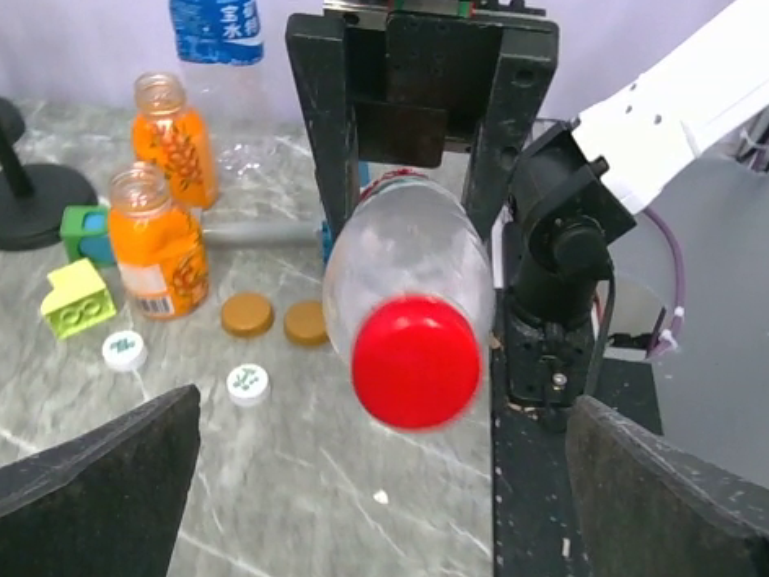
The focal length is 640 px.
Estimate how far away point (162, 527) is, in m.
0.126
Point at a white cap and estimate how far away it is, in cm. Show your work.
Position in the image: (245, 382)
Edge pixels: (227, 385), (269, 385)
Span in pixels = 269 - 227 = 42 px
Actual span ≈ 3.0 cm
Distance = focal length × actual span / span in pixels = 640 × 3.0 / 42 = 45.7 cm
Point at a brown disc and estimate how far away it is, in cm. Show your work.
Position in the image: (245, 312)
Edge pixels: (222, 314), (272, 314)
Span in pixels = 272 - 222 = 50 px
Actual span ≈ 3.9 cm
Distance = focal length × actual span / span in pixels = 640 × 3.9 / 50 = 49.9 cm
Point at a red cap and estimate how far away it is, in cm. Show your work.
Position in the image: (416, 352)
Edge pixels: (417, 295), (417, 429)
Span in pixels = 429 - 295 = 134 px
Actual span ≈ 3.2 cm
Distance = focal length × actual span / span in pixels = 640 × 3.2 / 134 = 15.3 cm
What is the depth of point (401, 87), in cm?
24.8
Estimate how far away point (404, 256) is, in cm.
18.0
